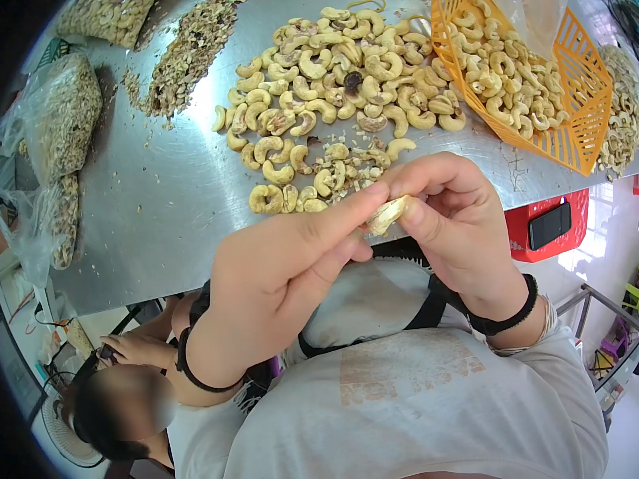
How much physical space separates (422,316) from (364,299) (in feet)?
0.233

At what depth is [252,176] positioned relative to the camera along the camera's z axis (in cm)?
21.2

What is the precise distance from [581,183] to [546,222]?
0.883 feet

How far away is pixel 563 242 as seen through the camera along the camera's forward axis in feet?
1.332

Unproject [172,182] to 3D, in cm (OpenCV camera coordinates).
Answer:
(-15.6, -5.8, 21.9)

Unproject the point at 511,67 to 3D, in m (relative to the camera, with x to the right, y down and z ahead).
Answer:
(0.172, -0.167, 0.133)

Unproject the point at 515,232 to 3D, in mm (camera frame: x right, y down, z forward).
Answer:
(457, -18, 442)

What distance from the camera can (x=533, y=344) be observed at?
0.559 feet

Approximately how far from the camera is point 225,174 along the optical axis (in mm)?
213

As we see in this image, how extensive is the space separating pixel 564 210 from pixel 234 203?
688mm

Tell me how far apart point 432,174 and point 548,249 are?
600mm

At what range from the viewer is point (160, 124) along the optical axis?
0.201 meters

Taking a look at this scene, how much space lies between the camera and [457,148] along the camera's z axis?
0.613 ft

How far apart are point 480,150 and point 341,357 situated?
237 millimetres

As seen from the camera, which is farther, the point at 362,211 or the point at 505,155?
the point at 505,155

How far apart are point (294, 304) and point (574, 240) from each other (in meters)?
0.772

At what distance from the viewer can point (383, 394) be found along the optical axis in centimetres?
14.5

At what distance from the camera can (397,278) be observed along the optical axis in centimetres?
29.8

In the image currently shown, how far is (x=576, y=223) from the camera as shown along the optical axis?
0.385m
